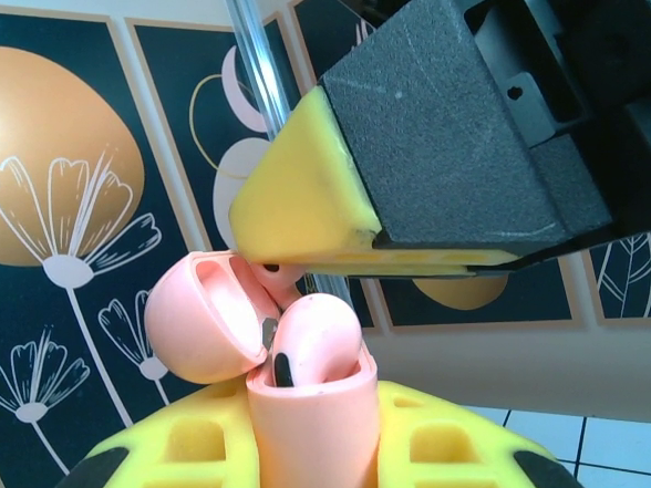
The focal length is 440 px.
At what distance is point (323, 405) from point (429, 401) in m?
0.027

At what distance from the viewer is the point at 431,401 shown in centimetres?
7.9

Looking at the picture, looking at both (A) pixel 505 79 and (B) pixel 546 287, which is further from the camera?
(B) pixel 546 287

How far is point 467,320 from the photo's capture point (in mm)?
755

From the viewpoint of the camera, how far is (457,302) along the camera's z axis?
757mm

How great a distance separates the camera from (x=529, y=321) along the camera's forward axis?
694 millimetres

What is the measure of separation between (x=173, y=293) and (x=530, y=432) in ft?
2.213

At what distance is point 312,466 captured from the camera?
6.2 centimetres

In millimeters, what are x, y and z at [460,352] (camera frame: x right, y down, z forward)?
(238, 192, 779)

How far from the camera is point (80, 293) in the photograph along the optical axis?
0.528 metres

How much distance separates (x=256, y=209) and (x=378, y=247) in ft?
0.105

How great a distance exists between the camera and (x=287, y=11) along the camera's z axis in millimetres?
764

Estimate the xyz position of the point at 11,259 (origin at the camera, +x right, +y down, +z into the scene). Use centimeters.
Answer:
(-35.1, 1.7, 47.6)

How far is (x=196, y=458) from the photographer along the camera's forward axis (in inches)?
2.59

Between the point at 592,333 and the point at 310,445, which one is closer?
the point at 310,445

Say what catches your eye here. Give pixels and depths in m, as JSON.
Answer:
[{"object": "salmon-pink charging case", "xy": [316, 427], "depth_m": 0.060}]

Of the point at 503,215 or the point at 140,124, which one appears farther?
the point at 140,124

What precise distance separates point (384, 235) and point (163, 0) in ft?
2.516
